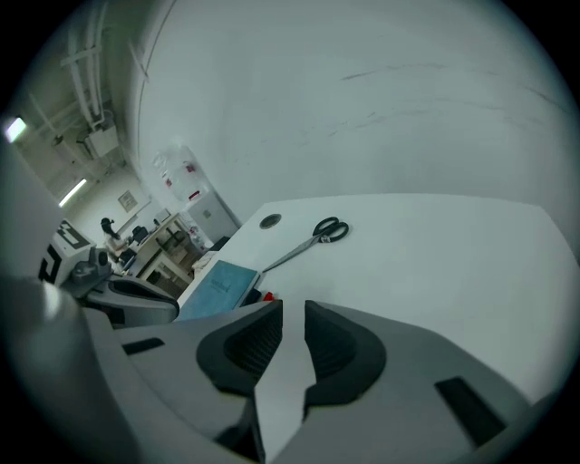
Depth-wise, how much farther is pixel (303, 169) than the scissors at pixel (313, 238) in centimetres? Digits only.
31.1
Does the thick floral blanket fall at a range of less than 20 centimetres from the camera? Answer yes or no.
no thick floral blanket visible
